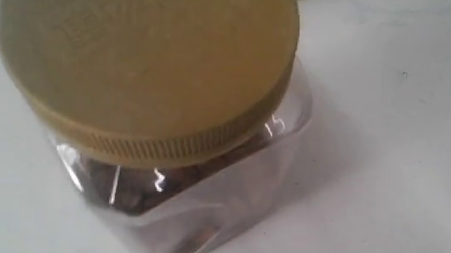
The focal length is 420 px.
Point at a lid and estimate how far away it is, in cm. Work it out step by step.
Pixel: (151, 77)
Endpoints: (13, 78), (288, 78)
Size in the image = 288 - 13 = 275 px
Physical size ~ 7.9 cm
Distance = focal length * physical size / size in the image = 420 * 7.9 / 275 = 12.1 cm
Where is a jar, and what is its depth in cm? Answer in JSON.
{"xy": [169, 95], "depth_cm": 12.2}
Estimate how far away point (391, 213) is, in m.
0.285
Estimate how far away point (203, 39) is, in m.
0.130
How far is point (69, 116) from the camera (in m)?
0.116
